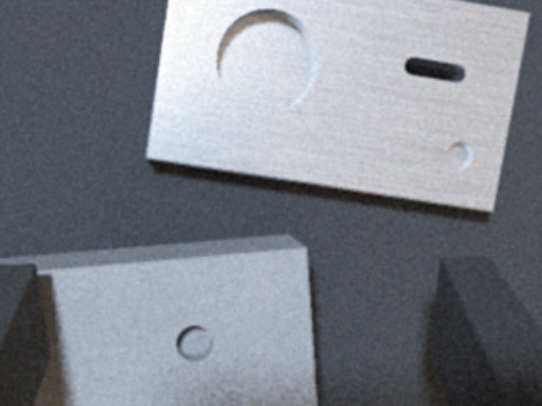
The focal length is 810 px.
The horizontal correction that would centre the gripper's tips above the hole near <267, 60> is 51 mm.
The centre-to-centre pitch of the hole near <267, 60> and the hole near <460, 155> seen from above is 48 mm.
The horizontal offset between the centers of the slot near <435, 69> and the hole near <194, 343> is 78 mm.
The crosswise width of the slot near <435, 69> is 4 mm.
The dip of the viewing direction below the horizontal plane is 82 deg.
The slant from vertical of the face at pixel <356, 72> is 90 deg.
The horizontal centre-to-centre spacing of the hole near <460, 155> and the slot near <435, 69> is 20 mm.
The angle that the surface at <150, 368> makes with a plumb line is 90 deg.
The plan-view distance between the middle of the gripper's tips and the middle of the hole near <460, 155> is 60 mm.
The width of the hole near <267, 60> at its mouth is 22 mm.
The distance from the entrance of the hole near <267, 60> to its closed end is 7 mm.
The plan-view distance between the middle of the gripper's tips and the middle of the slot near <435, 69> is 67 mm.
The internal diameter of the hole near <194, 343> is 8 mm.
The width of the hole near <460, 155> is 6 mm.
